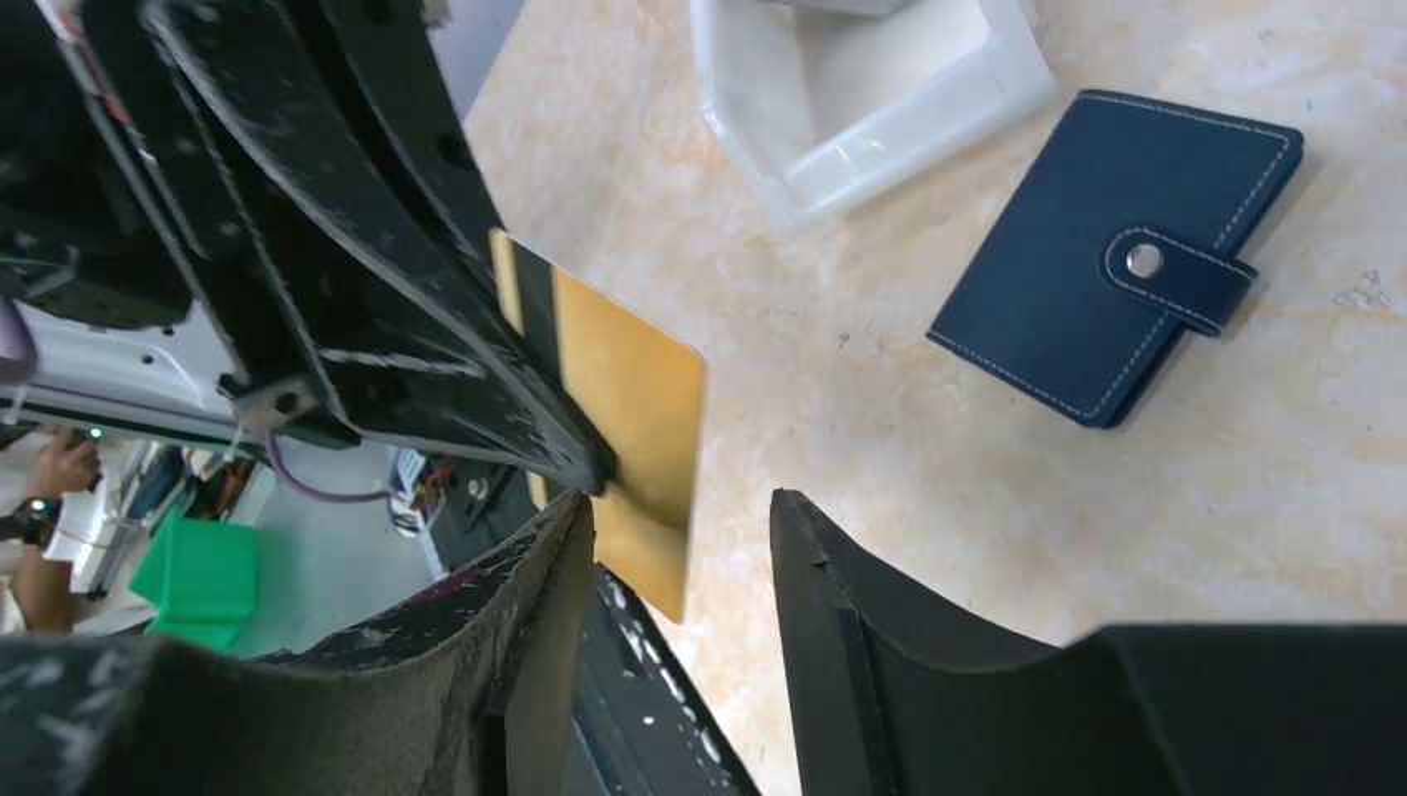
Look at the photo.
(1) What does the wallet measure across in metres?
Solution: 0.084
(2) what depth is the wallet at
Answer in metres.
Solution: 0.216
